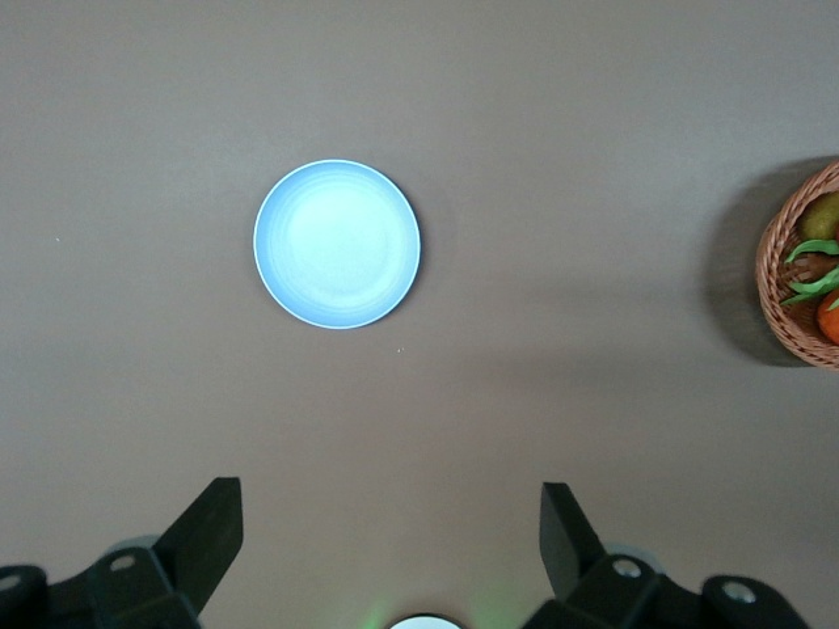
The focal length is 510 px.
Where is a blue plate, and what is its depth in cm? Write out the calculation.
Position in the image: (337, 244)
Edges: (336, 160), (336, 329)
Apparent size = 329 − 160 = 169 px
Real size ≈ 20.1 cm
Depth = focal length × real size / apparent size = 510 × 20.1 / 169 = 60.7 cm
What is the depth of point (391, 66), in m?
0.583
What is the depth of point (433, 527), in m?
0.694
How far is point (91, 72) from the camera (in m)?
0.599
